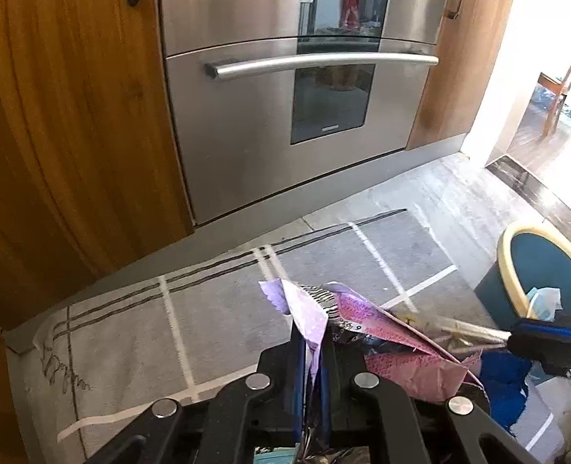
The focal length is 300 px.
**Question:** Is it the spot at pixel column 533, row 152 or the spot at pixel column 172, row 36 that's farther from the camera?
**Answer:** spot at pixel column 533, row 152

**Question:** the depth at the spot at pixel column 123, row 42 (inches)? Digits only.
**Answer:** 10.4

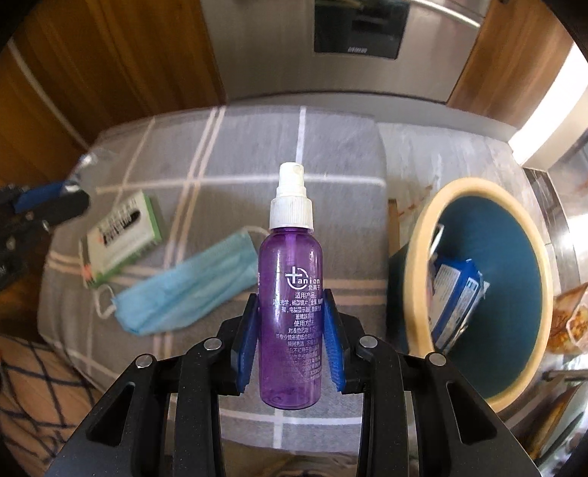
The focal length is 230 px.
**Question:** Is it the spot at pixel column 223, row 311 or the spot at pixel column 469, row 106 that's farther from the camera?
**Answer:** spot at pixel column 469, row 106

**Question:** the depth at the spot at pixel column 444, row 307 (inches)? Digits only.
**Answer:** 10.9

